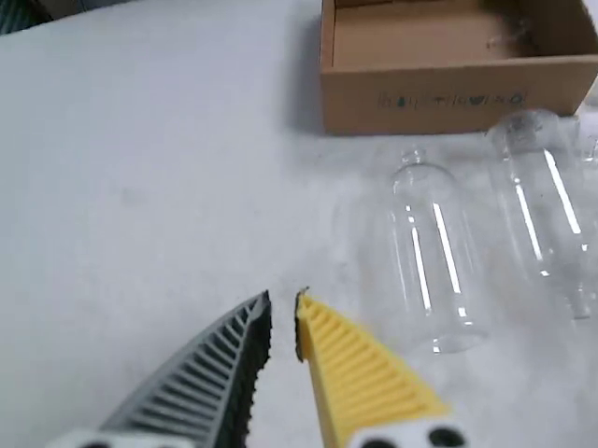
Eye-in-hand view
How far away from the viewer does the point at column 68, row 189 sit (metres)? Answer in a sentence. The distance from the camera to the point at column 68, row 189 is 0.308 meters.
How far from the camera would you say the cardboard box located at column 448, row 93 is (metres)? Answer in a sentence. Relative to the camera, the cardboard box located at column 448, row 93 sits at a depth of 0.263 meters.
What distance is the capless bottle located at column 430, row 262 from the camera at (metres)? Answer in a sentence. Measured from the camera, the capless bottle located at column 430, row 262 is 0.242 meters away.
